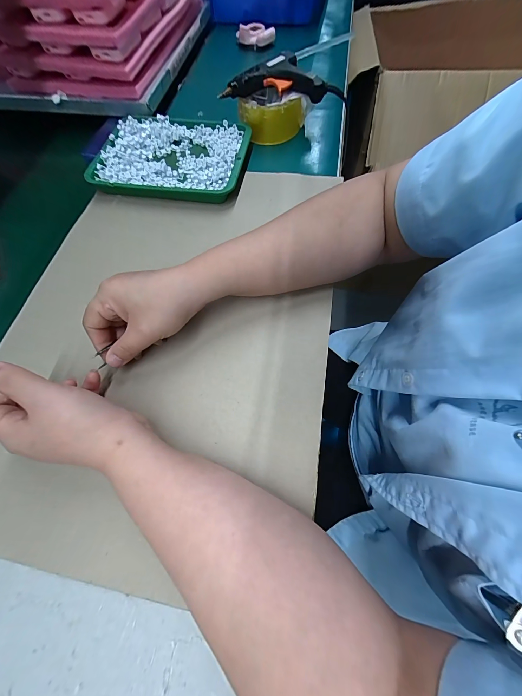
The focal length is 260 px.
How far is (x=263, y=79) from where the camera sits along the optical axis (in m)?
0.38

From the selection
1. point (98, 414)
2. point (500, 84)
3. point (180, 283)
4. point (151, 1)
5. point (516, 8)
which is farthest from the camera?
point (516, 8)

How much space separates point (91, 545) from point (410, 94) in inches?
32.97

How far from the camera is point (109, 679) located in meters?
0.18

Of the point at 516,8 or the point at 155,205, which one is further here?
the point at 516,8

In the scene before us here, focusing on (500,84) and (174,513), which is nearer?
(174,513)

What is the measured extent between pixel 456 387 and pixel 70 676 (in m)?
0.34

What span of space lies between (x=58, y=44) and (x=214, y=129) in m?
0.24

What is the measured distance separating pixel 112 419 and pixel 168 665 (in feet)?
0.57

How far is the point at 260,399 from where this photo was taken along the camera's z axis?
0.835 ft

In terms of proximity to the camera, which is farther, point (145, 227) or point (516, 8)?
point (516, 8)

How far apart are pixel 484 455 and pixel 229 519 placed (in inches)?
6.12

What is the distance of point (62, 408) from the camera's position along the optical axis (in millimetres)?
178

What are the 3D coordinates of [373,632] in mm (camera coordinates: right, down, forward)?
(61, 155, 144)

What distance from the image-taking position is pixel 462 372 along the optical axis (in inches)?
7.38

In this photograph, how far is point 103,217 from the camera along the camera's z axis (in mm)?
370

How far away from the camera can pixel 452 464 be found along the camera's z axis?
0.548 feet

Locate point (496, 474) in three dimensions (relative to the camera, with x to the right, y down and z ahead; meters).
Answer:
(0.129, 0.069, 0.145)

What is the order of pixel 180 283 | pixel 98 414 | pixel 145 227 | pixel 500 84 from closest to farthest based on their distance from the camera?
pixel 98 414, pixel 180 283, pixel 145 227, pixel 500 84

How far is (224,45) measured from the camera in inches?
22.28

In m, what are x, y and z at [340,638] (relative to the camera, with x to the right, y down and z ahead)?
(0.041, 0.149, 0.135)

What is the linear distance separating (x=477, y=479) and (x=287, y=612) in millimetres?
128

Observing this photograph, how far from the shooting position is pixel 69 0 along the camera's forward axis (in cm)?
35.1
